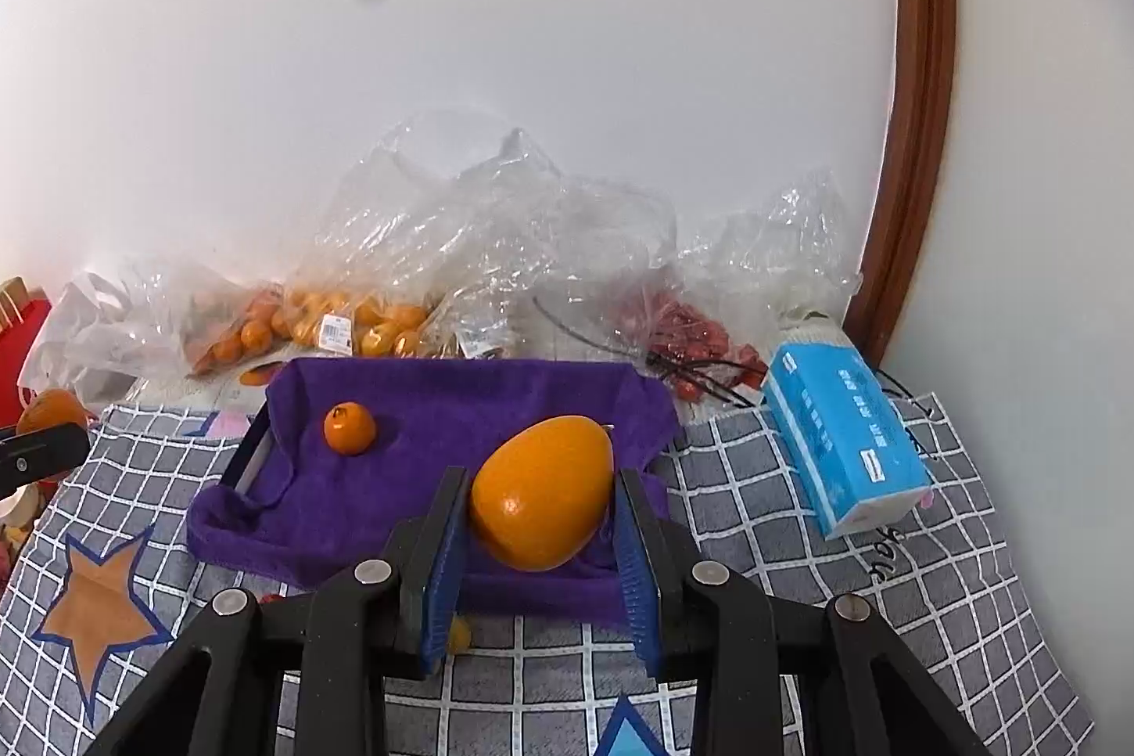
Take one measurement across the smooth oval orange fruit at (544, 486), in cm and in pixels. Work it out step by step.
Actual size ≈ 3.0 cm
Edge pixels: (502, 444), (593, 535)
Size in pixels = √((593 - 502)² + (535 - 444)²) = 129 px
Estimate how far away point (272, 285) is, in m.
0.543
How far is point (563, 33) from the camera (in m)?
0.390
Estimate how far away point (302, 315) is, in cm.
49.6
